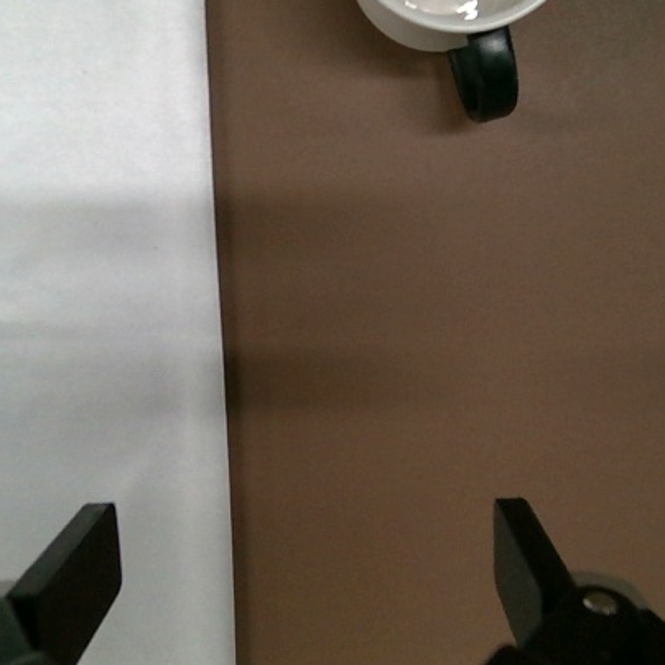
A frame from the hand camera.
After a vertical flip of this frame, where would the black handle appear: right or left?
right
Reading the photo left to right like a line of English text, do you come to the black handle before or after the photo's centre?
after
